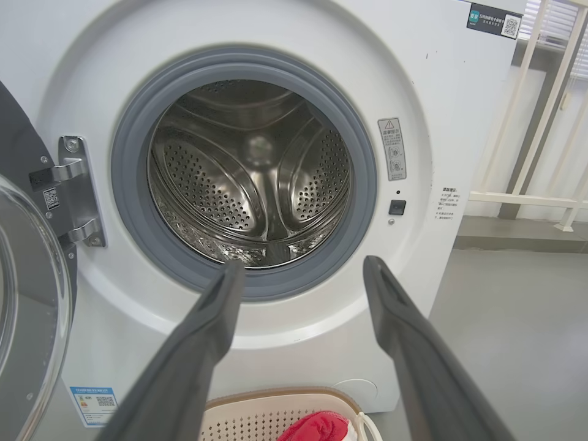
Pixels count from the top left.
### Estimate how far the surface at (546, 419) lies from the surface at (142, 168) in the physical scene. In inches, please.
36.2 inches

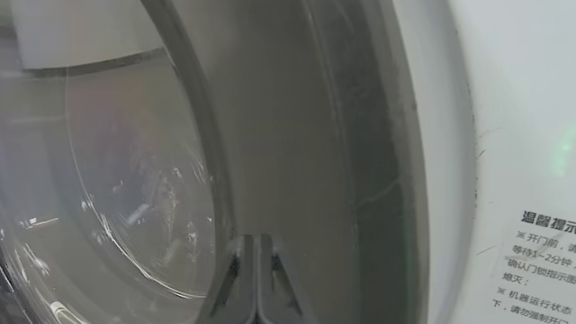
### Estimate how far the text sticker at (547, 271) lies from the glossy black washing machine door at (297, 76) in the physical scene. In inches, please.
5.0 inches

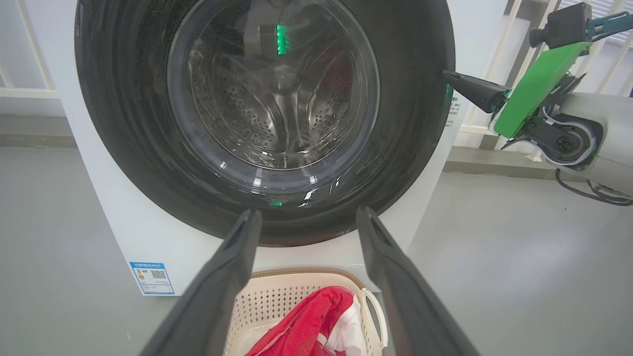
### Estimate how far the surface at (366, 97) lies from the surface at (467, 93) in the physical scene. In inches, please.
5.2 inches

